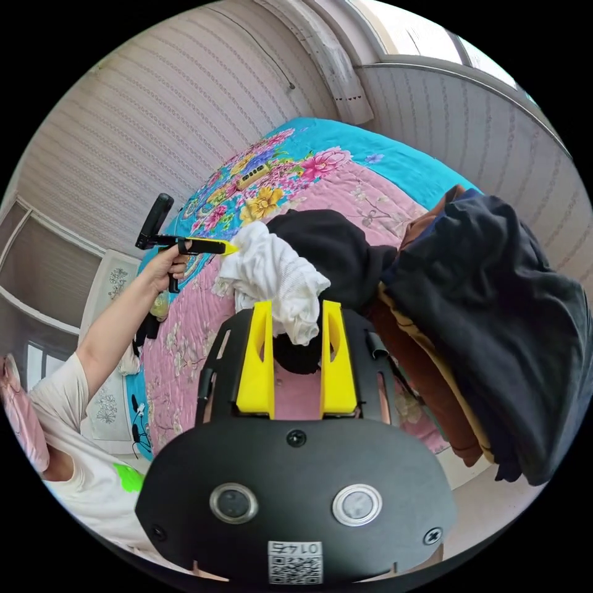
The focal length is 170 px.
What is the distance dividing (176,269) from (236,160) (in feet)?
4.43

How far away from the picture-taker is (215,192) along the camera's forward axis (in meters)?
1.00

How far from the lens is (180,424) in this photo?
521mm

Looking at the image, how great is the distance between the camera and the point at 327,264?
0.26m

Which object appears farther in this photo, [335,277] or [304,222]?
[304,222]

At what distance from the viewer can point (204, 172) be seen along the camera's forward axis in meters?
1.19

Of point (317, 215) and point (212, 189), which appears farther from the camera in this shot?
point (212, 189)

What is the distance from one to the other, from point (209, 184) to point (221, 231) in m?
0.88

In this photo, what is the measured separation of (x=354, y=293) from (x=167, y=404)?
93.5 cm

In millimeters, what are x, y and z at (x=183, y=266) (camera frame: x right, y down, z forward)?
(-237, -74, 308)

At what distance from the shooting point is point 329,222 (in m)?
0.31

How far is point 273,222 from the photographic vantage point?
40.4cm

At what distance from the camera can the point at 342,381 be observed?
6.6 cm

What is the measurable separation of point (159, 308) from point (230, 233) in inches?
21.45

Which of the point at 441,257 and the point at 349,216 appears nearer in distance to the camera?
the point at 441,257

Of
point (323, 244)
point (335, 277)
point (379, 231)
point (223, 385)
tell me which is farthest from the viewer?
point (379, 231)

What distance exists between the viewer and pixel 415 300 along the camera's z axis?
131 millimetres

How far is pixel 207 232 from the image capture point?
833 millimetres

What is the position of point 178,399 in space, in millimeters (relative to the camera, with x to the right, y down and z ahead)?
(-516, 418, 570)

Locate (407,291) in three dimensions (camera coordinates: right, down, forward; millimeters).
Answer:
(101, -10, 139)

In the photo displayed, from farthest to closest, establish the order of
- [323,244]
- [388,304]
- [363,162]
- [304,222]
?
[363,162] → [304,222] → [323,244] → [388,304]

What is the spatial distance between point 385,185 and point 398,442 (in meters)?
0.62

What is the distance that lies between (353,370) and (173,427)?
924mm
